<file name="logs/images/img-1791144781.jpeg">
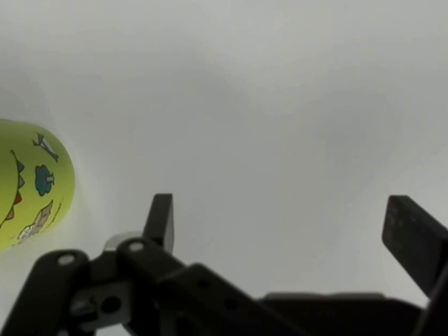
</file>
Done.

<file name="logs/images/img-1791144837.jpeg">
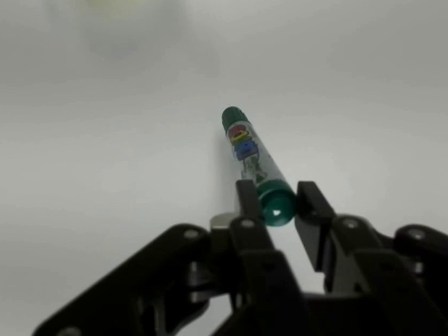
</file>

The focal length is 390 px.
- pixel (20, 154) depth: 31.2 centimeters.
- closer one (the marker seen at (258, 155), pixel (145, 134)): The marker seen at (258, 155).
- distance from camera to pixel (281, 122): 29.6 centimeters.
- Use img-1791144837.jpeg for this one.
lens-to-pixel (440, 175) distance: 27.3 centimeters.
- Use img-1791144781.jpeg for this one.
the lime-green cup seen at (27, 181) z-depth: 21.5 centimeters.
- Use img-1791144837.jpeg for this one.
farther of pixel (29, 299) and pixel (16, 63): Pixel (16, 63).
